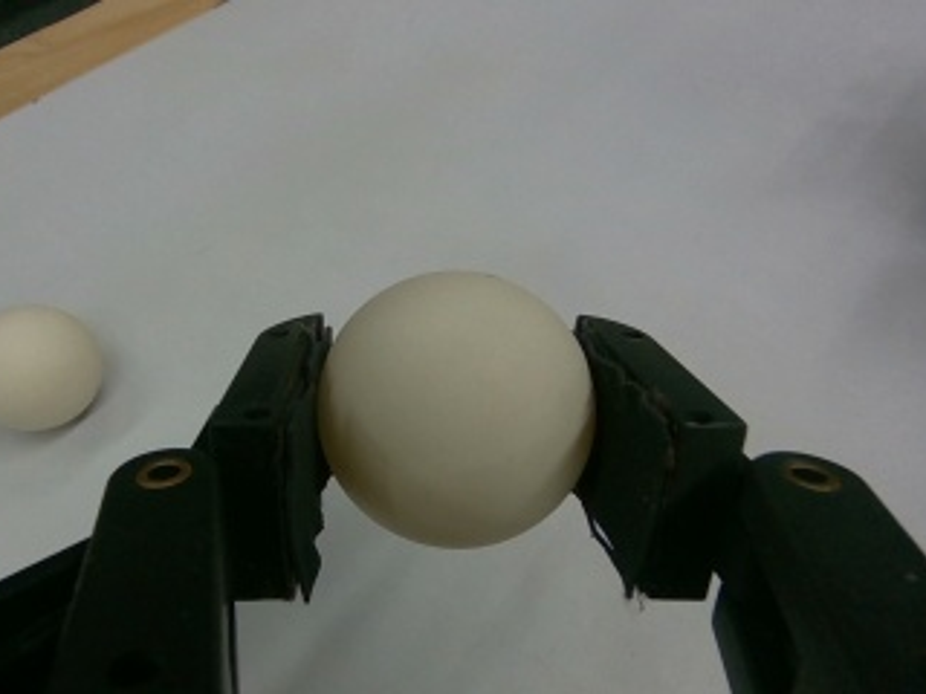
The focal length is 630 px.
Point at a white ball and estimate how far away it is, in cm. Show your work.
Location: (30, 360)
Edge pixels: (31, 307), (31, 429)
Span in pixels = 429 - 307 = 122 px
Real span ≈ 3.7 cm
Distance from the camera = focal length * real span / span in pixels = 630 * 3.7 / 122 = 19.1 cm
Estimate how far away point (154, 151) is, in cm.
28.7
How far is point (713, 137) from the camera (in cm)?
28.9
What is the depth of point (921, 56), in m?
0.322
